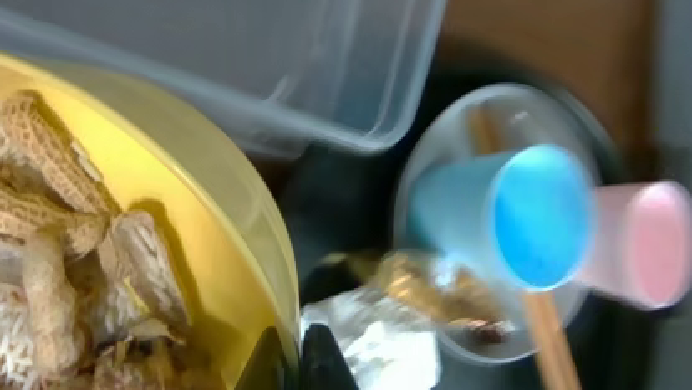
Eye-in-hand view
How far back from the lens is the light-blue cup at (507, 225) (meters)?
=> Around 0.311 m
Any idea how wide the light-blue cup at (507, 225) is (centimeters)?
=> Around 7.4 cm
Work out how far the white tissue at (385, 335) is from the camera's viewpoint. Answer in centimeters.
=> Around 30.9 cm
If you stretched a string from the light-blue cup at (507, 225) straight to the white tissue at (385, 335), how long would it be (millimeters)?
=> Around 94 mm
